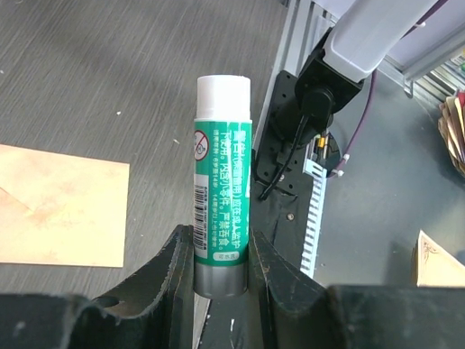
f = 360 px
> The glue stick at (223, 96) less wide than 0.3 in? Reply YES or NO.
NO
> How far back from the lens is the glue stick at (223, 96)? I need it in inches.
Roughly 4.3 in
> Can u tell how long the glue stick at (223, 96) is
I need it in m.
Roughly 0.072 m
